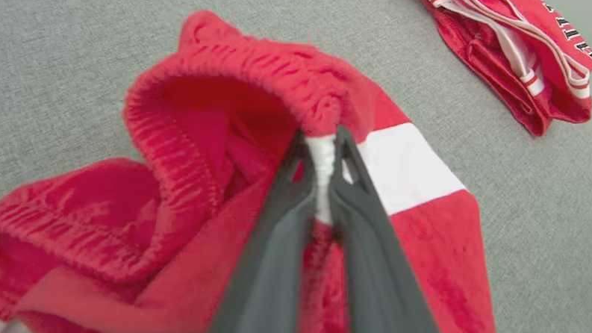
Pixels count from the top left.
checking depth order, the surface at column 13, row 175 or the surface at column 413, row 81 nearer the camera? The surface at column 13, row 175 is nearer.
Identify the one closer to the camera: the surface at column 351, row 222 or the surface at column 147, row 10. Pretty sure it's the surface at column 351, row 222.
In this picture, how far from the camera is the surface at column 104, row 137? The camera is 0.177 metres from the surface at column 104, row 137.
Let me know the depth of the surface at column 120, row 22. About 0.212 metres from the camera.
